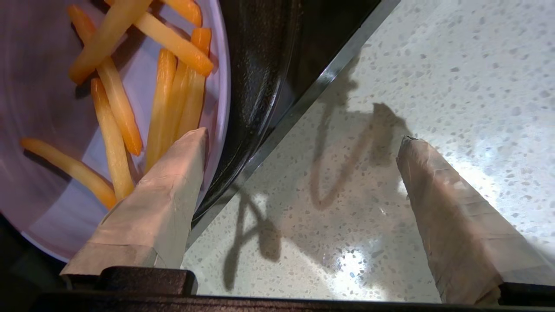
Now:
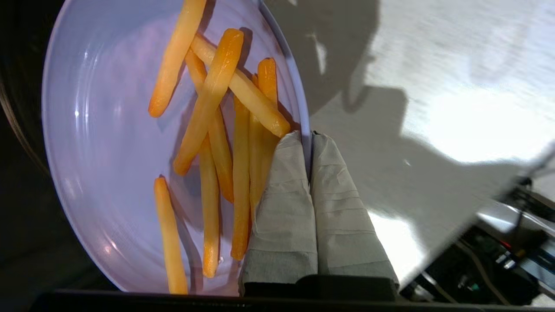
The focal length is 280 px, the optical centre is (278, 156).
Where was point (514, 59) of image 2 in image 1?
out of view
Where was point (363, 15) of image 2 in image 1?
out of view
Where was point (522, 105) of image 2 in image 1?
out of view
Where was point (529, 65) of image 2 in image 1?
out of view
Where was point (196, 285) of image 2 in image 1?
out of view
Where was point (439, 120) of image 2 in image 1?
out of view
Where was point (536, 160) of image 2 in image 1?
out of view
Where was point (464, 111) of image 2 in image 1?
out of view
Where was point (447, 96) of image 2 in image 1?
out of view
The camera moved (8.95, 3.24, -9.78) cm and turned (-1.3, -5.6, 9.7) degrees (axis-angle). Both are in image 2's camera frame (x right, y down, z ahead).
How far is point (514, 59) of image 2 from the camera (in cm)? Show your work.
In image 1: out of view, so can't triangulate
Estimated depth ≈ 17.8 cm
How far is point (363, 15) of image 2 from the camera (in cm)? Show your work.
In image 1: out of view, so can't triangulate
Estimated depth ≈ 20.6 cm
